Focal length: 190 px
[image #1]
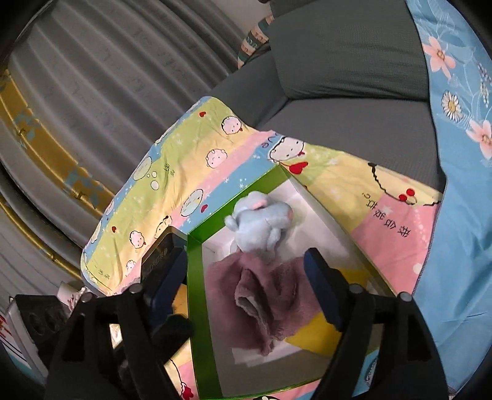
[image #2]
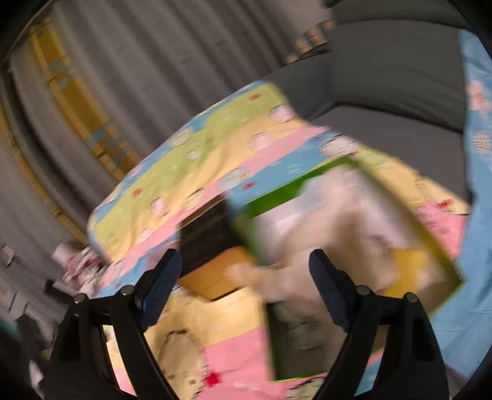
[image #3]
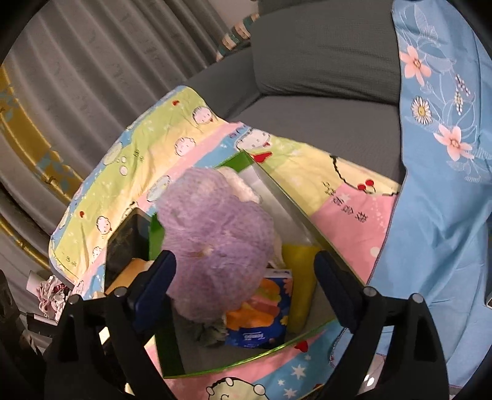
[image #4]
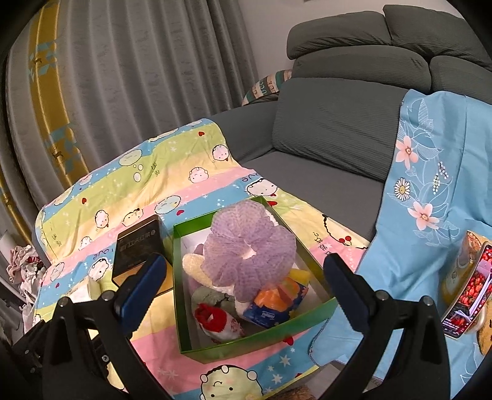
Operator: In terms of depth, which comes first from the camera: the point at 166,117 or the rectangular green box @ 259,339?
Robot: the rectangular green box @ 259,339
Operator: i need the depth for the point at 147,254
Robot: 28.4 centimeters
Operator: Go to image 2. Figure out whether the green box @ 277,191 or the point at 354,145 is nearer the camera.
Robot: the green box @ 277,191
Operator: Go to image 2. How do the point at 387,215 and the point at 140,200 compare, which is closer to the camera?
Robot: the point at 387,215
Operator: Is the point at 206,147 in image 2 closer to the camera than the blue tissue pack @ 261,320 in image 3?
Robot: no
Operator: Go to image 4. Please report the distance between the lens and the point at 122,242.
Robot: 32.9 centimeters
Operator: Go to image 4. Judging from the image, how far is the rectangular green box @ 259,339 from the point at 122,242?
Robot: 32.5 centimeters
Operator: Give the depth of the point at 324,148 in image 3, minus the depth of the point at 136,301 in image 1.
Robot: 27.1 centimeters
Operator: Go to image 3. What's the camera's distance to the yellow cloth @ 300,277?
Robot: 16.6 centimeters
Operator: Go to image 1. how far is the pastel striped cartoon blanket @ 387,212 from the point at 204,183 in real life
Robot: 50.3 centimeters
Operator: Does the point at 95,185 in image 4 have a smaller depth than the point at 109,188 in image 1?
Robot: yes
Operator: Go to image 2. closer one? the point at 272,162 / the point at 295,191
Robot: the point at 295,191
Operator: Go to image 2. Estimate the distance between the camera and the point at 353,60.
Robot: 43.9 centimeters
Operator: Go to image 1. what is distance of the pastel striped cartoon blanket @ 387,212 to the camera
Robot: 19.6 centimeters
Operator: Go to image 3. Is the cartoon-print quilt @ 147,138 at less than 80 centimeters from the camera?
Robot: yes
